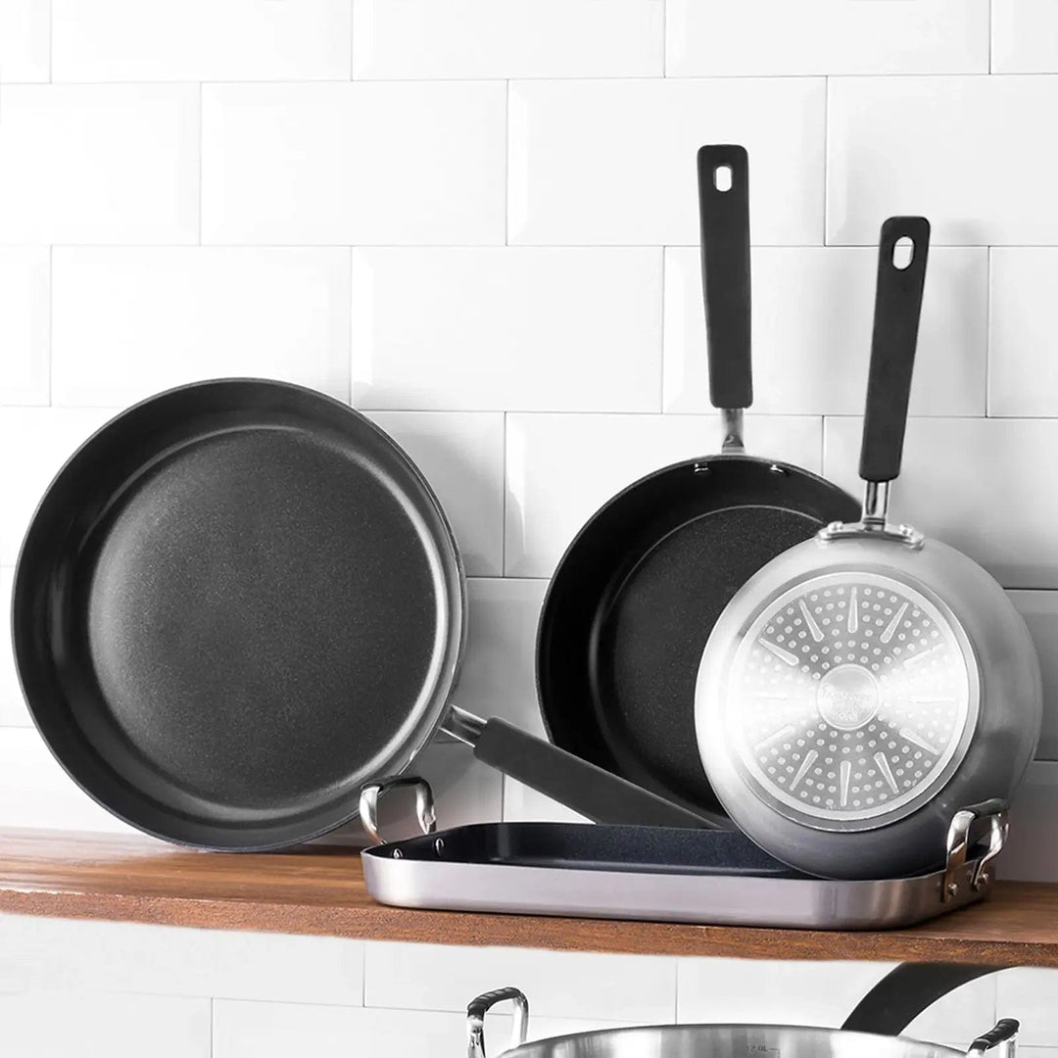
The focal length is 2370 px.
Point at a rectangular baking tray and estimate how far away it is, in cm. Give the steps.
Pixel: (663, 875)
Opposite edges: (367, 870), (991, 886)
Span in pixels = √((991 − 367)² + (886 − 870)²) = 624 px
Actual span ≈ 33.7 cm
Depth = focal length × actual span ÷ span in pixels = 2370 × 33.7 ÷ 624 = 128.0 cm
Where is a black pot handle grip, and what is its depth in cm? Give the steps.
Pixel: (891, 346)
Opposite edges: (877, 481), (907, 216)
Span in pixels = √((907 − 877)² + (481 − 216)²) = 267 px
Actual span ≈ 15.2 cm
Depth = focal length × actual span ÷ span in pixels = 2370 × 15.2 ÷ 267 = 134.9 cm
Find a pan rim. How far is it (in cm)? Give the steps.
Pixel: (399, 756)
Opposite edges: (158, 837), (360, 413)
Span in pixels = √((360 − 158)² + (837 − 413)²) = 470 px
Actual span ≈ 28.9 cm
Depth = focal length × actual span ÷ span in pixels = 2370 × 28.9 ÷ 470 = 145.7 cm
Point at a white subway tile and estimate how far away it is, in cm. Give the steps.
Pixel: (830, 332)
Opposite edges: (664, 332), (985, 332)
Span in pixels = 985 − 664 = 321 px
Actual span ≈ 19.7 cm
Depth = focal length × actual span ÷ span in pixels = 2370 × 19.7 ÷ 321 = 145.4 cm
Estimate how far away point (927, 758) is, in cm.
128.7
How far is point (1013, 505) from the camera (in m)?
1.436
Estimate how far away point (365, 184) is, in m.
1.510
